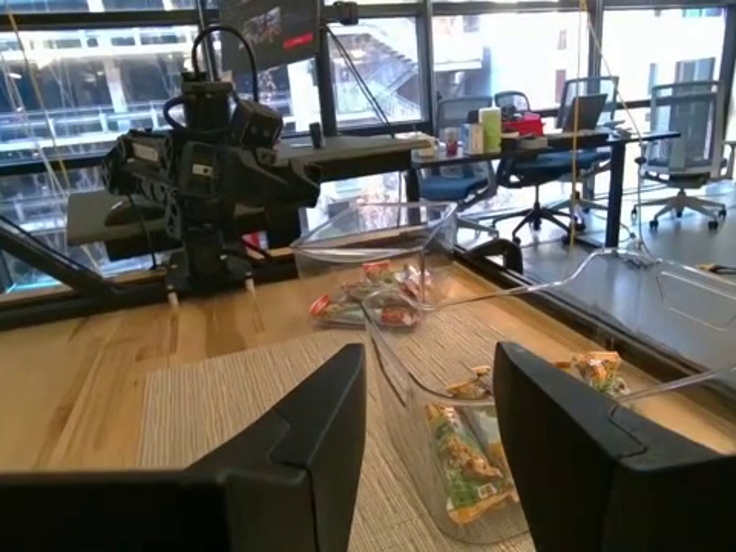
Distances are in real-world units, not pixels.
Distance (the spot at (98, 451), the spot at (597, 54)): 4.21 meters
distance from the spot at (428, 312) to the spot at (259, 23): 0.92 meters
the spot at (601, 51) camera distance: 3.66 meters
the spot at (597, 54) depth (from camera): 3.67 meters
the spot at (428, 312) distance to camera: 0.60 meters
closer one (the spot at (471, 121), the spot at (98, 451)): The spot at (98, 451)
